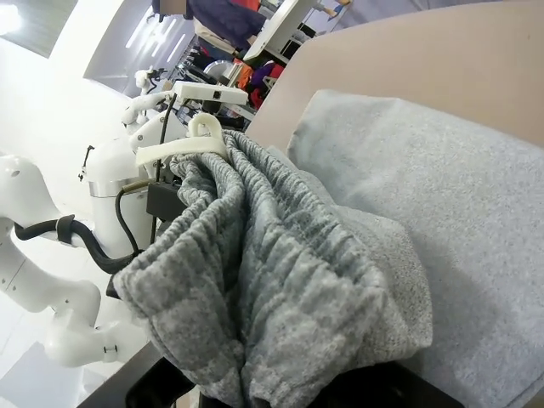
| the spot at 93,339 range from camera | 58.3 centimeters. |
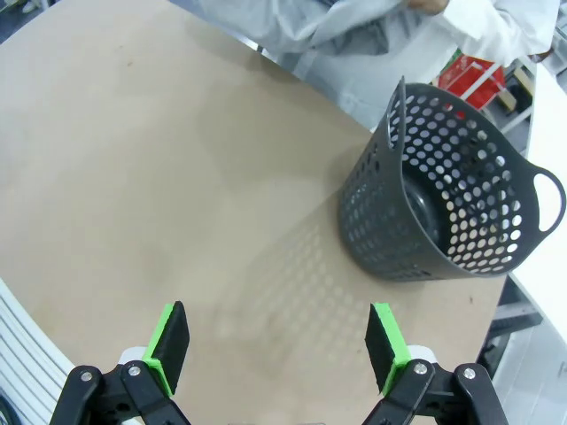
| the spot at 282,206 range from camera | 47.0 centimeters. |
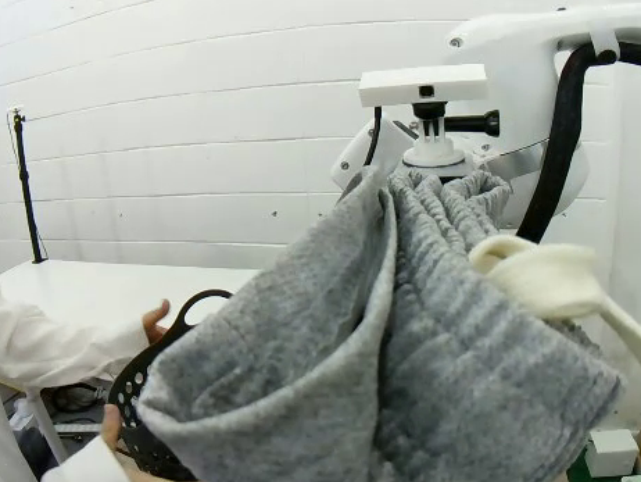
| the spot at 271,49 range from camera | 169.3 centimeters. |
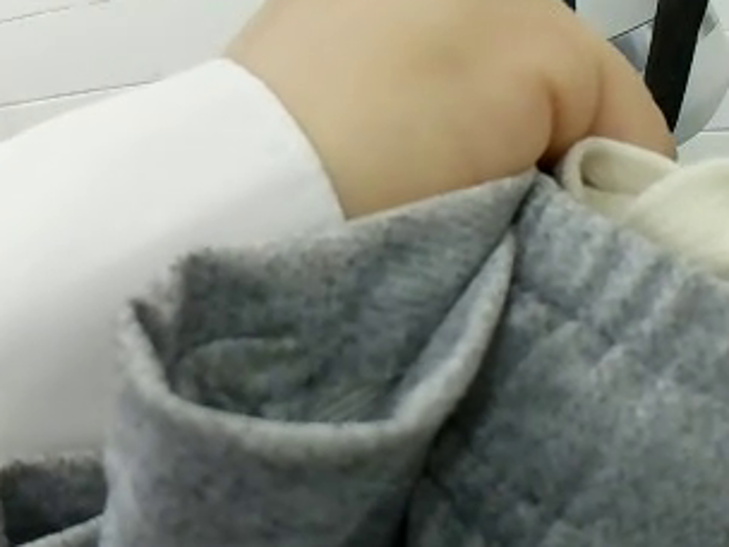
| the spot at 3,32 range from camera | 178.5 centimeters. |
